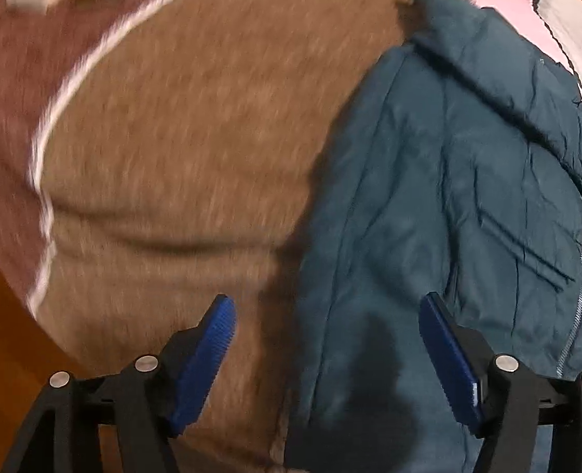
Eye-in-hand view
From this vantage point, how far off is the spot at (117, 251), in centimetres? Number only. 19.0
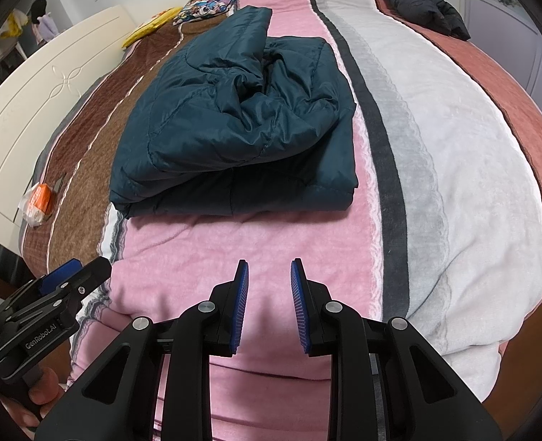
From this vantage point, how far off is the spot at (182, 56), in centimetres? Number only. 19.3
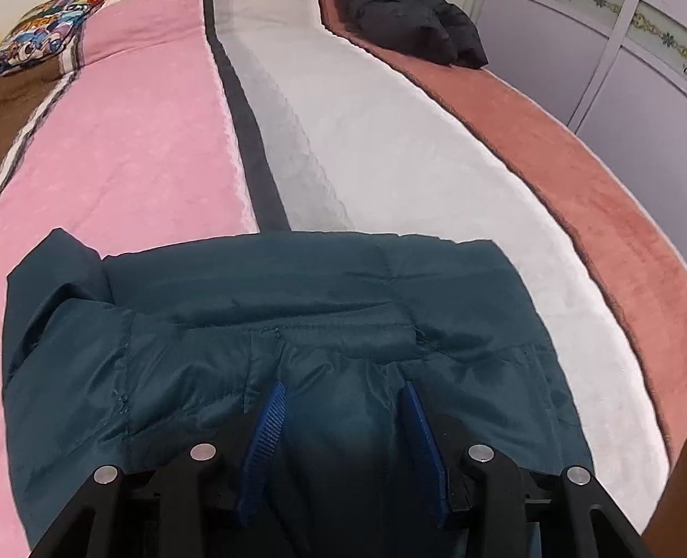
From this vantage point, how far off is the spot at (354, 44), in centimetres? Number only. 69.3
